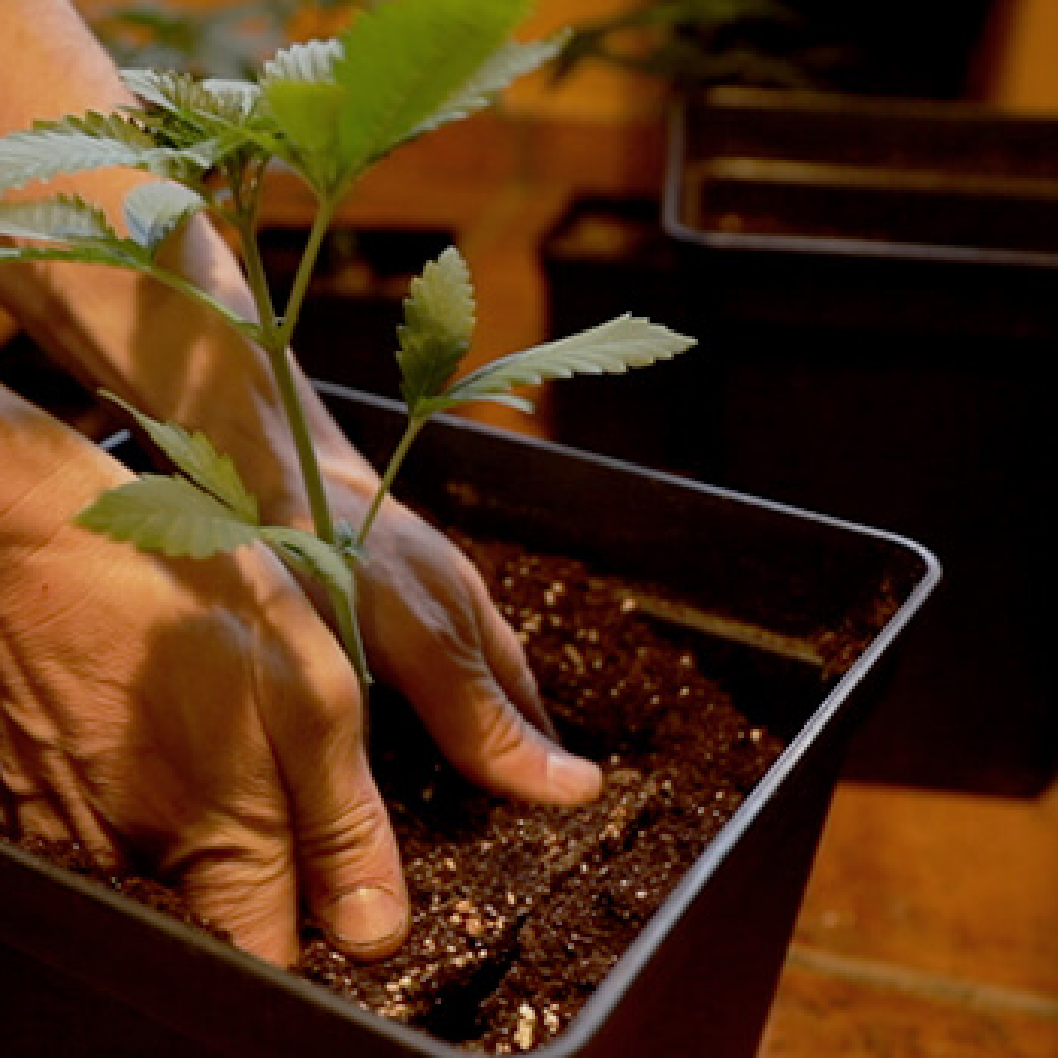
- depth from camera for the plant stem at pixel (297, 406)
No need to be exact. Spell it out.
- fifty centimetres
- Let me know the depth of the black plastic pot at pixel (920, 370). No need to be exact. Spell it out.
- eighty-three centimetres
